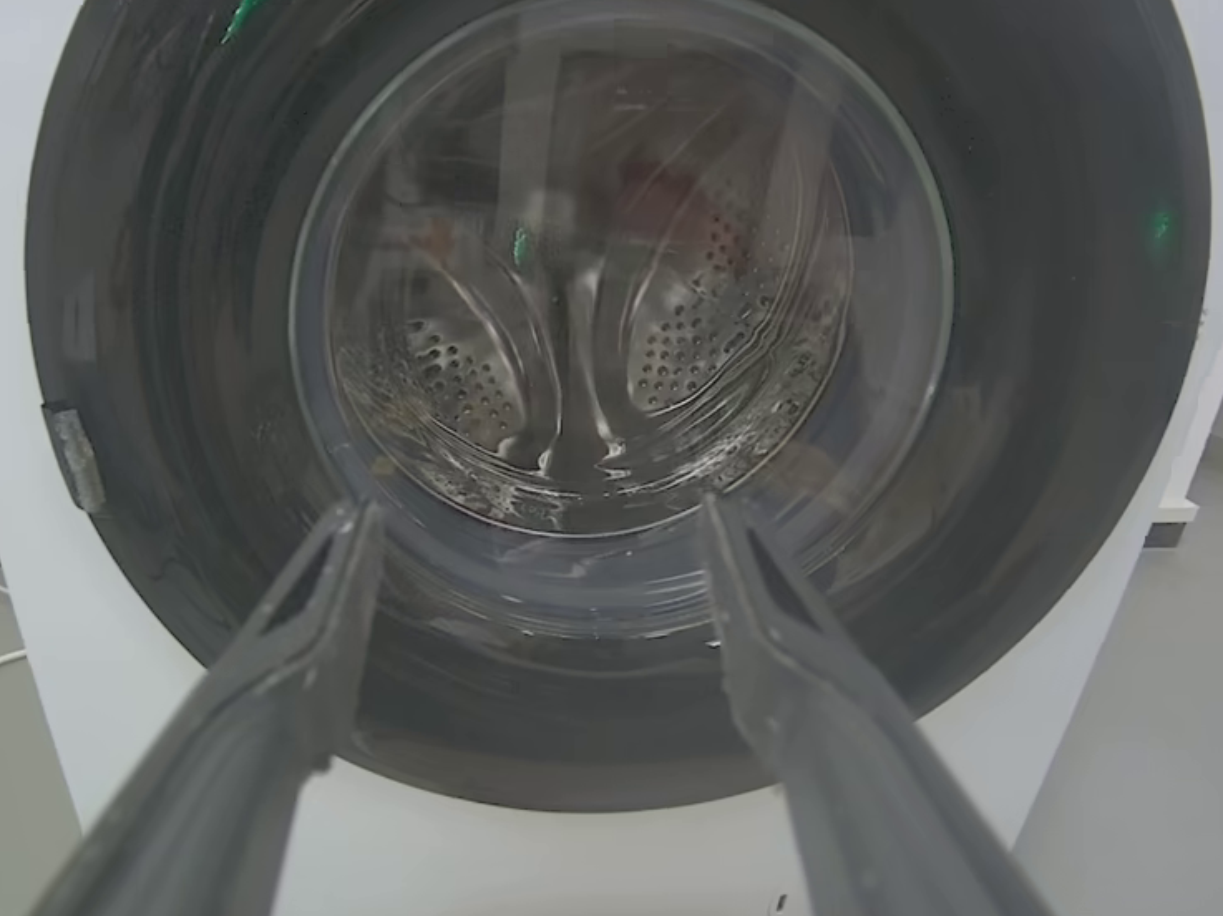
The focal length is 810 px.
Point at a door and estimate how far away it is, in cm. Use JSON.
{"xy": [165, 312], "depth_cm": 33.0}
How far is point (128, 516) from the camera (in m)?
0.355
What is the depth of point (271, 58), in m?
0.294
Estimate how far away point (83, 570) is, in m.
0.400
